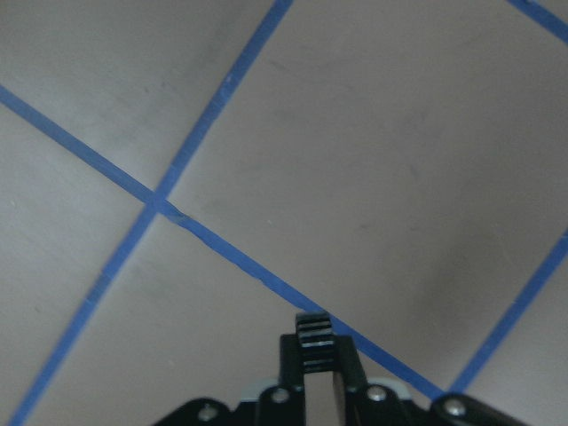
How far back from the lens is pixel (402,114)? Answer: approximately 0.27 m
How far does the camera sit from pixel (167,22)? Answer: approximately 0.27 m
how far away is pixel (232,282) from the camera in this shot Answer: approximately 0.28 m
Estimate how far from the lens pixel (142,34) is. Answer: approximately 0.27 m
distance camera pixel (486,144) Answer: approximately 0.27 m
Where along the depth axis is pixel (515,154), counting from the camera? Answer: approximately 0.27 m
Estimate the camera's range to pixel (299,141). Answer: approximately 0.27 m
